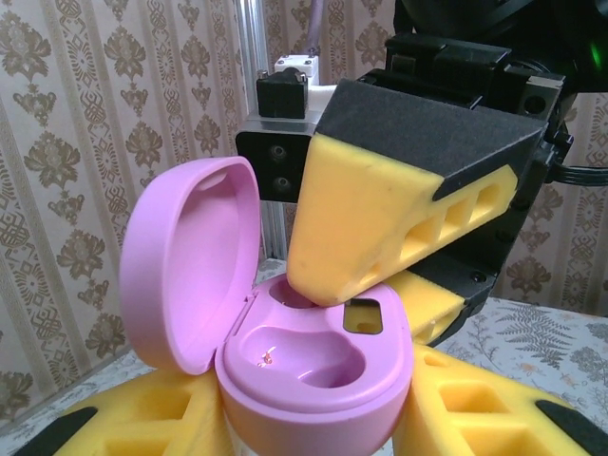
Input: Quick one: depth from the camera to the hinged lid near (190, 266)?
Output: 8.3 centimetres or so.
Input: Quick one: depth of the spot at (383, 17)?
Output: 63.3 centimetres or so.
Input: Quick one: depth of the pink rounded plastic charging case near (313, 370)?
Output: 7.5 centimetres or so.
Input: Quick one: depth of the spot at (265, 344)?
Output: 7.9 centimetres or so.
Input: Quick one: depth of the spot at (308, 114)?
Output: 17.0 centimetres or so.
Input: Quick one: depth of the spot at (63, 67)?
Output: 48.2 centimetres or so.
